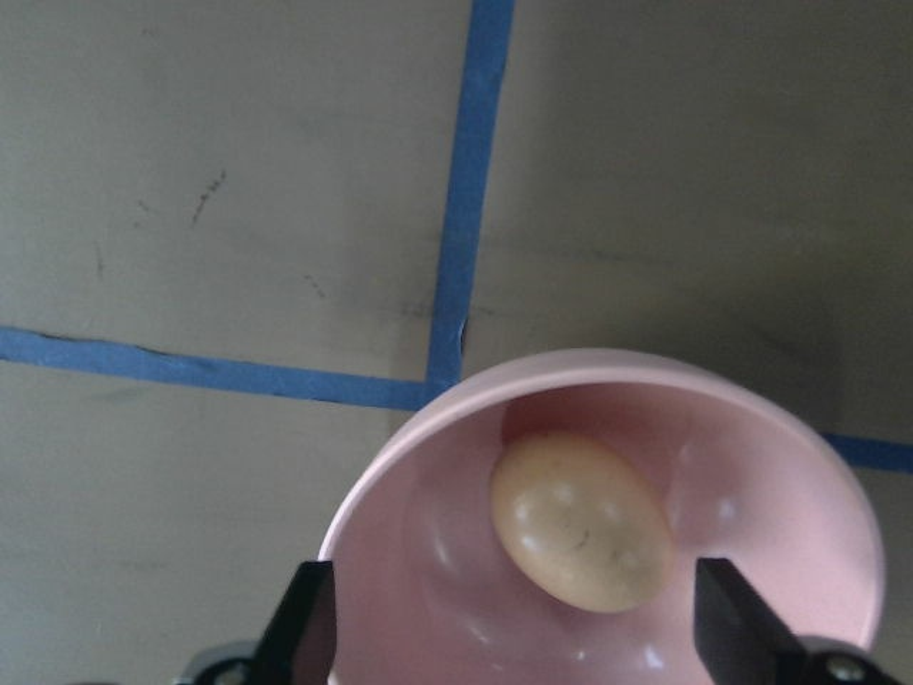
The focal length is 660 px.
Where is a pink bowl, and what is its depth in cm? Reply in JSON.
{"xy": [438, 610], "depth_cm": 19.2}
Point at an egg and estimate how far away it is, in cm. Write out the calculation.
Pixel: (578, 520)
Edges: (506, 448), (654, 596)
Span in the image = sqrt((654 - 506)^2 + (596 - 448)^2) = 209 px
True span: about 6.2 cm
Distance = focal length * true span / span in the image = 660 * 6.2 / 209 = 19.6 cm
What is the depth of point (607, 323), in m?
0.189
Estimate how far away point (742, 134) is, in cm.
17.1
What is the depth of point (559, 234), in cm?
18.0
